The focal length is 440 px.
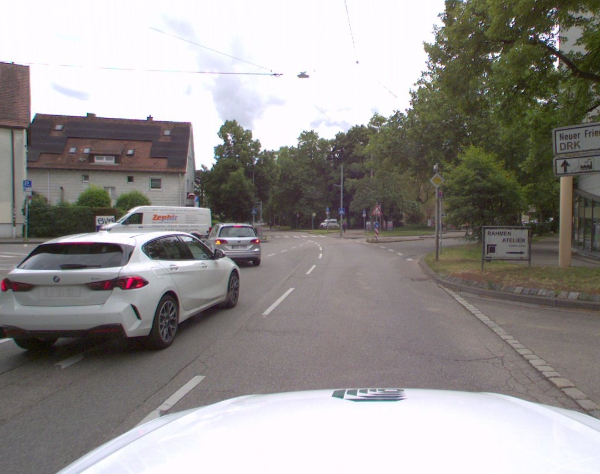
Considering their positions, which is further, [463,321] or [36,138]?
[36,138]

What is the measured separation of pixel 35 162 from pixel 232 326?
44.6 meters

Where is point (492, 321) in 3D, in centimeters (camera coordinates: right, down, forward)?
(293, 126, 634)

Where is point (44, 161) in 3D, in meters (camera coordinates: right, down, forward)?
(-23.16, -7.04, 44.60)

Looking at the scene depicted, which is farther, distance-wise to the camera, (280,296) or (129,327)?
(280,296)

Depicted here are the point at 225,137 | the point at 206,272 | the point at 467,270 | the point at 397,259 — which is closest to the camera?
the point at 206,272

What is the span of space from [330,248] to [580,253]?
1409cm

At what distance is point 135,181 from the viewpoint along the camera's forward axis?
149 feet

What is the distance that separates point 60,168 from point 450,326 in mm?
45257

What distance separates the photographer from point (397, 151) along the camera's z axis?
25099 mm

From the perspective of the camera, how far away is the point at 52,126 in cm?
4715

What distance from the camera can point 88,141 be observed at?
153ft

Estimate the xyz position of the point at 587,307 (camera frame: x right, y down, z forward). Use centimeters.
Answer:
(474, 116, 669)

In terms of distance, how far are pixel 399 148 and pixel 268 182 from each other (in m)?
28.1

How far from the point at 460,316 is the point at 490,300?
4.51 feet

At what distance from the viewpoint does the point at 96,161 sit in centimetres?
4503

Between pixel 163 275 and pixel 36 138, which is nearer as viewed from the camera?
pixel 163 275

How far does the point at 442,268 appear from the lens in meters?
12.3

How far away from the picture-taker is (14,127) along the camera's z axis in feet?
99.4

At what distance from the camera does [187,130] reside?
4871cm

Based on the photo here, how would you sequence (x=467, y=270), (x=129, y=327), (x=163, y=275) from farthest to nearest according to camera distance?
(x=467, y=270), (x=163, y=275), (x=129, y=327)

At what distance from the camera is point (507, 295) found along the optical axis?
793cm

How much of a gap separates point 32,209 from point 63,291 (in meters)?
29.8
